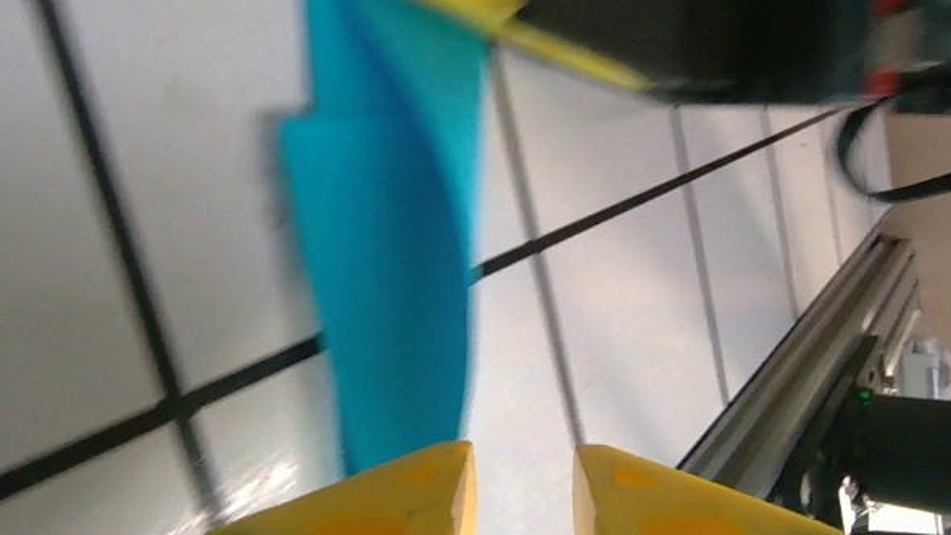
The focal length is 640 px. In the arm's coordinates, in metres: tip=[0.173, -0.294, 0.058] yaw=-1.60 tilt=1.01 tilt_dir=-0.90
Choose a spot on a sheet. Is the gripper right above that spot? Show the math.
Sheet: pixel (395, 271)
Going straight down, the gripper lands at: (321, 433)
Offset right in the image ≈ 0.016 m
Offset up in the image ≈ 0.033 m
Image right, in the arm's axes = (cos(yaw), sin(yaw)) = (cos(-1.60), sin(-1.60)) = (-0.029, -1.000)
Image up, in the arm's axes = (-sin(yaw), cos(yaw)) = (1.000, -0.029)
Move = offset right × image right + offset up × image up = 0.016 × (-0.029, -1.000) + 0.033 × (1.000, -0.029) = (0.033, -0.017) m
New position = tip + move = (0.173, -0.294) + (0.033, -0.017) = (0.206, -0.311) m
Length of the move = √(0.033² + (-0.017)²) = 0.037 m
Lined up (within 0.02 m)? 0.037 ≥ 0.02, so no
